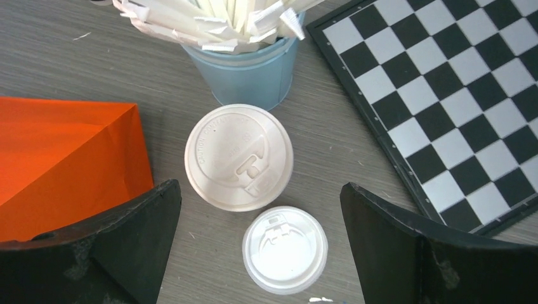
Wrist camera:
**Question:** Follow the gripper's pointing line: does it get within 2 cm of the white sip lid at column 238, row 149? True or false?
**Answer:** false

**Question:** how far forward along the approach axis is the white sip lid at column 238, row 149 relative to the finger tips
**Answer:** 6.1 cm

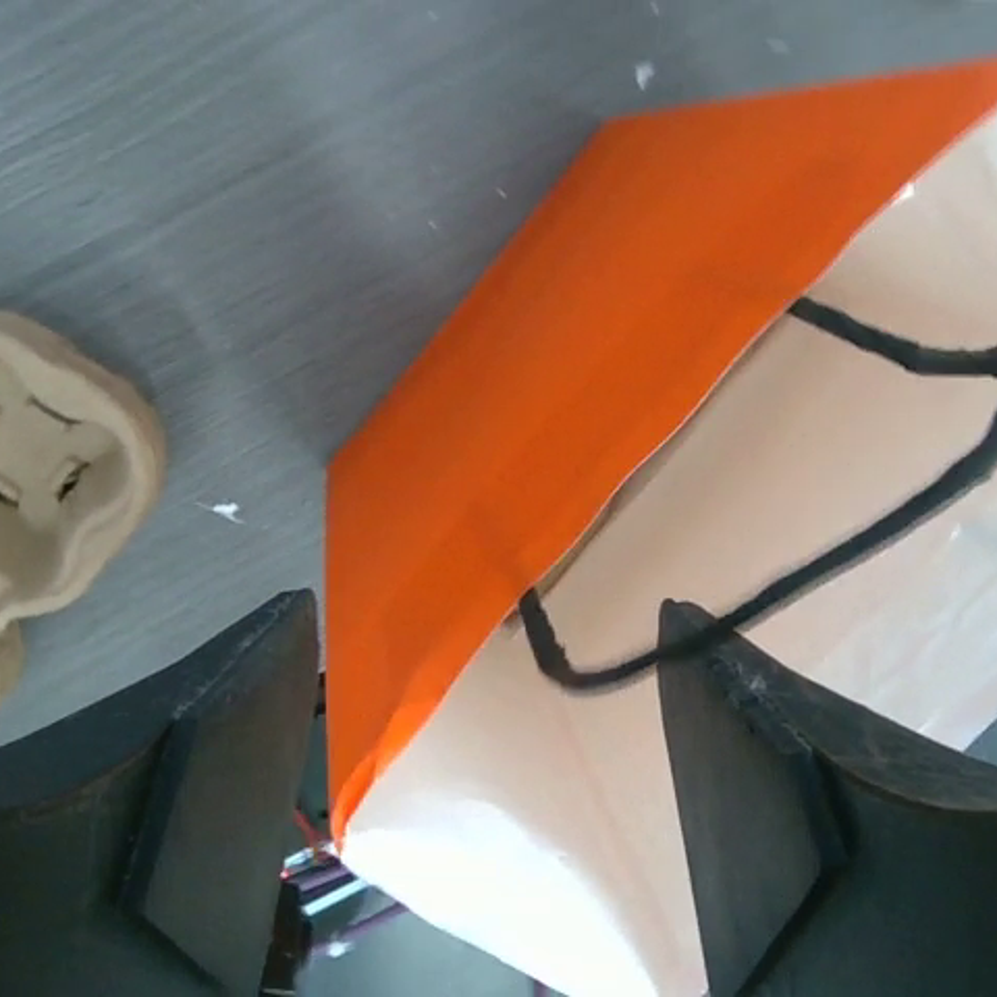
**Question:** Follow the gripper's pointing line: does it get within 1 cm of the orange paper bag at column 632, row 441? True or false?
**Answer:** false

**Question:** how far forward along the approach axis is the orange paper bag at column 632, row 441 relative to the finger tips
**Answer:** 4.3 cm

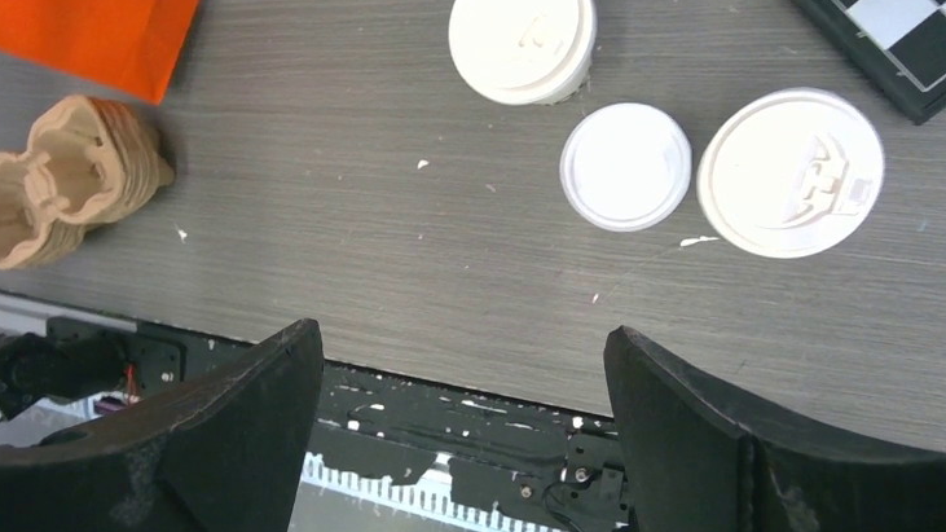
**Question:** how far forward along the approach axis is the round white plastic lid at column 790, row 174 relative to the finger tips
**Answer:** 14.1 cm

